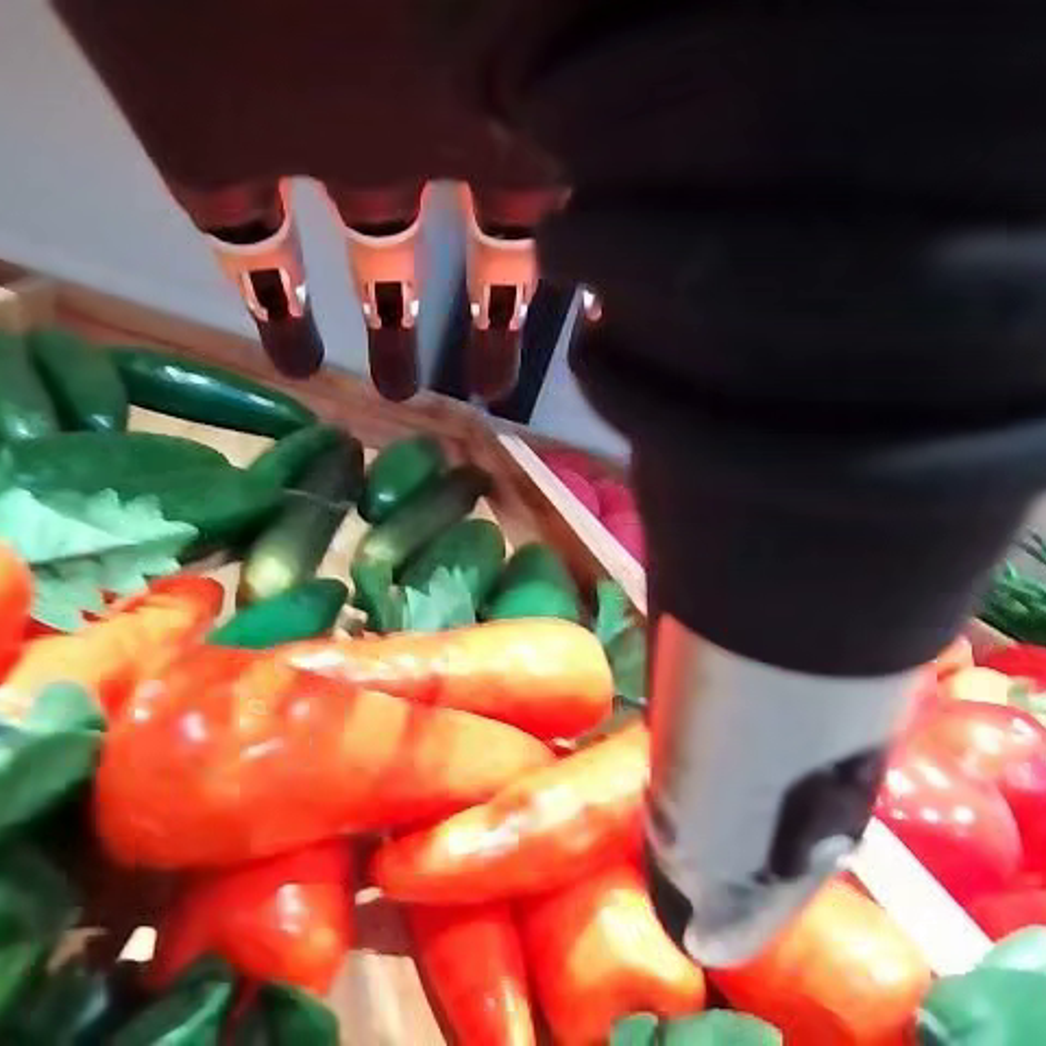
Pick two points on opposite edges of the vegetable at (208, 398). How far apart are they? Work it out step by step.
Real size: about 3.5 cm
Endpoints: (202, 421), (217, 369)
Apparent size = sqrt((217 - 202)^2 + (421 - 369)^2) = 54 px
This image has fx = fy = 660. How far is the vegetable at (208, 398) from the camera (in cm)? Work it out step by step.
Distance from the camera = focal length * real size / apparent size = 660 * 3.5 / 54 = 42.8 cm
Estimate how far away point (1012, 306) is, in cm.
4.7
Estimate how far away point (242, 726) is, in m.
0.133
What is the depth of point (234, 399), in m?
0.415
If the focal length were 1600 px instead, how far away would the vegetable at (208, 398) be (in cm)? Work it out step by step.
Distance from the camera = focal length * real size / apparent size = 1600 * 3.5 / 54 = 103.7 cm
